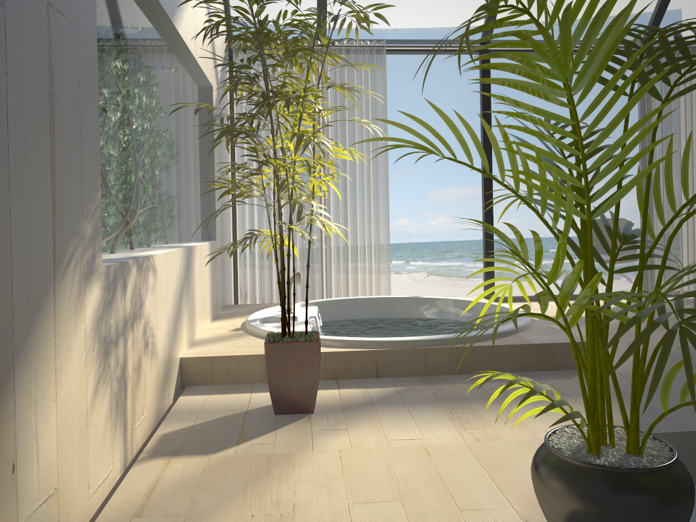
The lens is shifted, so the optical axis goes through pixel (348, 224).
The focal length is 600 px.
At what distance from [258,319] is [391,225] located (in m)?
12.0

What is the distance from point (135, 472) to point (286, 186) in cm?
98

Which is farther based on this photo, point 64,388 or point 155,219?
point 155,219

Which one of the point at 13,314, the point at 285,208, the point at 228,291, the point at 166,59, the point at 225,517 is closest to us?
the point at 13,314

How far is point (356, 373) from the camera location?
2.64 m

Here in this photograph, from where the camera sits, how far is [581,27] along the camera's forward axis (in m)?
1.04

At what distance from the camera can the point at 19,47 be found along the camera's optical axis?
44.6 inches

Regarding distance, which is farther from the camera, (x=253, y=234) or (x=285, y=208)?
(x=285, y=208)

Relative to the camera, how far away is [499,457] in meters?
1.74

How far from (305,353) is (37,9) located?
138 centimetres

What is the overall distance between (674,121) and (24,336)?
202 inches

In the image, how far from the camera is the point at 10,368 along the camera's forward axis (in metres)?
1.07

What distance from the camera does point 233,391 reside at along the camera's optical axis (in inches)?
98.1

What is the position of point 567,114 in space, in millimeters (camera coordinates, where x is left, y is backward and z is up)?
(-5408, -14844, 2723)

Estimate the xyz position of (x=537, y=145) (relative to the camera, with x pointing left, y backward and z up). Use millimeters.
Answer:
(-4711, -14973, 1969)

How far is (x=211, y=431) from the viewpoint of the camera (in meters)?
2.01

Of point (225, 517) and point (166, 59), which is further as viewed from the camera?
point (166, 59)

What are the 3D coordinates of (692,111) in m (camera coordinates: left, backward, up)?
(-2.85, -4.97, 0.93)

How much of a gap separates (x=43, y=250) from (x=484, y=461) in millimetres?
1287

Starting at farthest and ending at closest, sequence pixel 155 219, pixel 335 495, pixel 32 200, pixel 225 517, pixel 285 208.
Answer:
pixel 285 208, pixel 155 219, pixel 335 495, pixel 225 517, pixel 32 200

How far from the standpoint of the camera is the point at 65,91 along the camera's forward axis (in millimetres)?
1356

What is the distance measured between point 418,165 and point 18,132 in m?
14.4

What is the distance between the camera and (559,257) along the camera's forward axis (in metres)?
1.07
